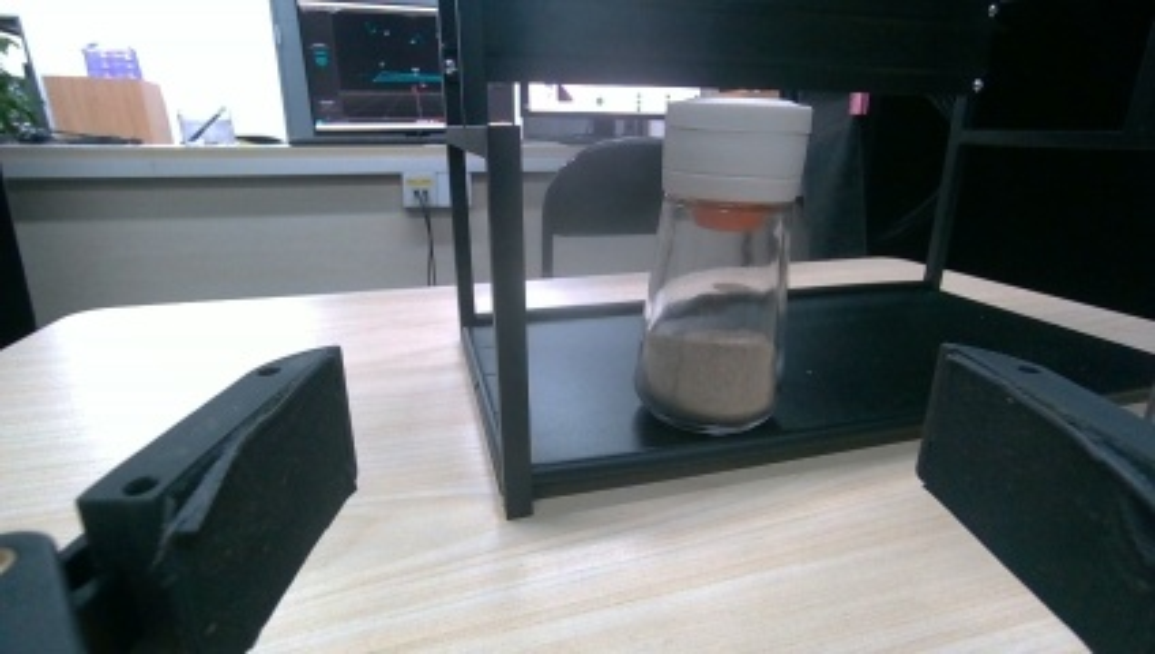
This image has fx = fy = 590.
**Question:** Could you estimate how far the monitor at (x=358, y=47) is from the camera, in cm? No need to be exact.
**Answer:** 171 centimeters

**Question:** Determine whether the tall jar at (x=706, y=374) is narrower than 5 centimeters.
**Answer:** No

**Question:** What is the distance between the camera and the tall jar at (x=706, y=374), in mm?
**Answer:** 312 millimeters

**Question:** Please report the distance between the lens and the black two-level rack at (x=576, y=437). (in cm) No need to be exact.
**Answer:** 32 centimeters

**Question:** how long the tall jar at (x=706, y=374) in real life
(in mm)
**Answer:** 168 millimeters

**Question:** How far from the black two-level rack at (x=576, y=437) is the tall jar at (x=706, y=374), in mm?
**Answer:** 77 millimeters

